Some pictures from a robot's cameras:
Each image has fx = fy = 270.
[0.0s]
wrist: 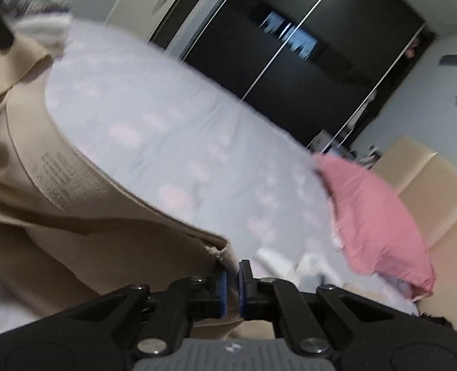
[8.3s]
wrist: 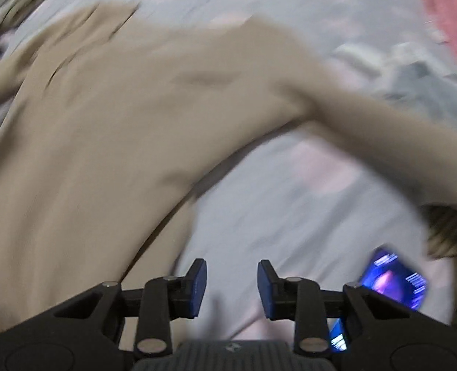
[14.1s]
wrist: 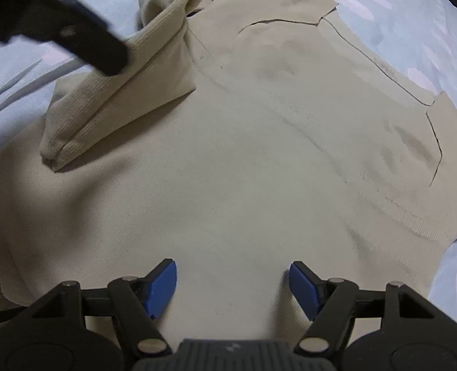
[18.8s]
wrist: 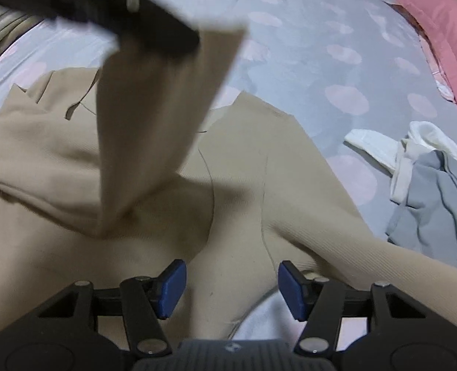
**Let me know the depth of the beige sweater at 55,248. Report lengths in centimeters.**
20.5

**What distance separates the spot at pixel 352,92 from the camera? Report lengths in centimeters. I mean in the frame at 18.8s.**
38.2

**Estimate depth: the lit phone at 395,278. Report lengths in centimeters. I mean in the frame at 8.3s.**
20.0

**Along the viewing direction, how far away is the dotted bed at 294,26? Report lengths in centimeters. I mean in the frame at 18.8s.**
48.7

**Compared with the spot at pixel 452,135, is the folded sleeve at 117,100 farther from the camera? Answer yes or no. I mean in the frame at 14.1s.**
No.

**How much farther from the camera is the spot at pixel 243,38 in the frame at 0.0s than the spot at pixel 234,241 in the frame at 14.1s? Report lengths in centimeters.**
218.5

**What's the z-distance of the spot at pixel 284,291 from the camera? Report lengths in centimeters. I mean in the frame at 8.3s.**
9.1

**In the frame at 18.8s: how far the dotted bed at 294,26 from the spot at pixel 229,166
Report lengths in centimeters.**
40.6

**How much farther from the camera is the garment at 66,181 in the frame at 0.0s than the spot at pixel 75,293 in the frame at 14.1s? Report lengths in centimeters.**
4.9

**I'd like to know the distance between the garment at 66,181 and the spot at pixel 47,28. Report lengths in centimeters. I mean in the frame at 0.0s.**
65.3

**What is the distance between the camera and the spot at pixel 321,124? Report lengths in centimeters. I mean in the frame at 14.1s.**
22.1

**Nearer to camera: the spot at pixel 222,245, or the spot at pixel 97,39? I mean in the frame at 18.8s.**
spot at pixel 222,245

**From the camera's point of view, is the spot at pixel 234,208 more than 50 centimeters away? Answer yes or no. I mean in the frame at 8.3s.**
No.

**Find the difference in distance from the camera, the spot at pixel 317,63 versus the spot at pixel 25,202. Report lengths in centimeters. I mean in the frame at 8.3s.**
8.9

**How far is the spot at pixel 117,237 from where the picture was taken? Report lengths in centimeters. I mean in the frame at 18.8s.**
21.5

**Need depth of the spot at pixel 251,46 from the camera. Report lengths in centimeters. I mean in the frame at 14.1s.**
24.1

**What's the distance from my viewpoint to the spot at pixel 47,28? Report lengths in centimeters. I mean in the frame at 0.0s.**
49.3

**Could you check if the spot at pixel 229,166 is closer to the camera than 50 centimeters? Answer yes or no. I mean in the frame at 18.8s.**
Yes.

